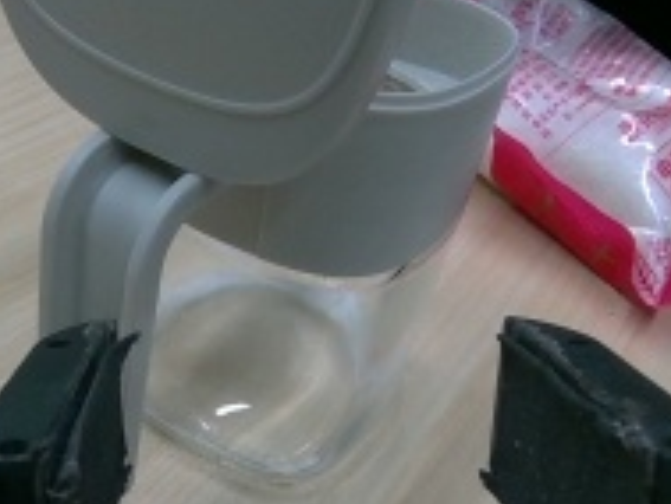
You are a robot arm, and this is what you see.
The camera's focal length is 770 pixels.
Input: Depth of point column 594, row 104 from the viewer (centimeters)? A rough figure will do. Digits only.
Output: 31
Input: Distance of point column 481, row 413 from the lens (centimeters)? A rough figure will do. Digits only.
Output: 23
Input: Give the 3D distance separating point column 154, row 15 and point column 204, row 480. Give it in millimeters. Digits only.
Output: 116
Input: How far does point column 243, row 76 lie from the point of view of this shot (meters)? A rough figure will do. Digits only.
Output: 0.11
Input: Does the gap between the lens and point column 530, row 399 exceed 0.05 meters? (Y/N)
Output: Y
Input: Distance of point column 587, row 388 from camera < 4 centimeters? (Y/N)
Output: N
